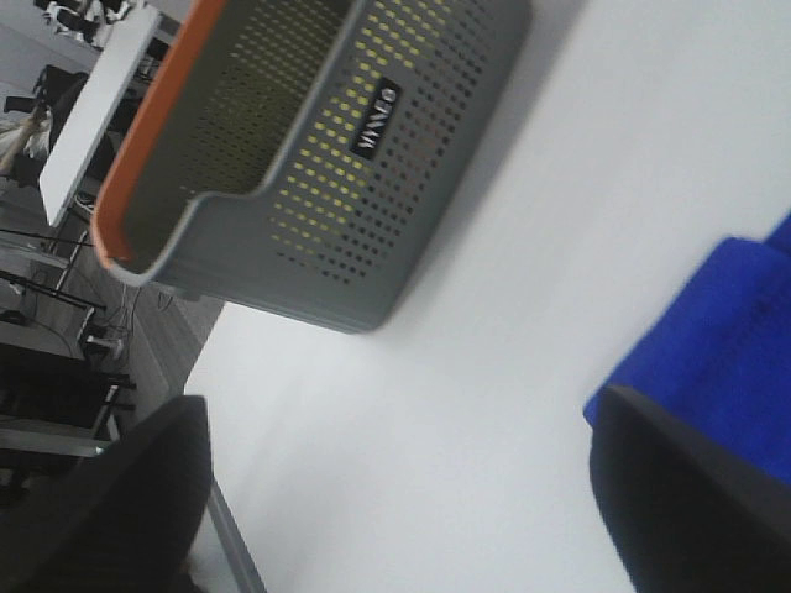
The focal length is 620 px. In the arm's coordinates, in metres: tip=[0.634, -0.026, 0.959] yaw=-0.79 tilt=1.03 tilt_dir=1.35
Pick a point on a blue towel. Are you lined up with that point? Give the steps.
Blue towel: pixel (712, 363)
Where the gripper would land if lowered vertically: (717, 508)
Offset right in the image: about 0.015 m
Offset up in the image: about 0.057 m
Image right, in the arm's axes = (cos(yaw), sin(yaw)) = (cos(-0.79), sin(-0.79)) = (0.704, -0.710)
Image up, in the arm's axes = (-sin(yaw), cos(yaw)) = (0.710, 0.704)
Move = offset right * image right + offset up * image up = 0.015 * (0.704, -0.710) + 0.057 * (0.710, 0.704) = (0.051, 0.029) m
New position = tip + move = (0.634, -0.026) + (0.051, 0.029) = (0.685, 0.003) m
Distance to move = sqrt(0.051^2 + 0.029^2) = 0.059 m
Lined up (within 0.02 m)? 0.059 >= 0.02, so no
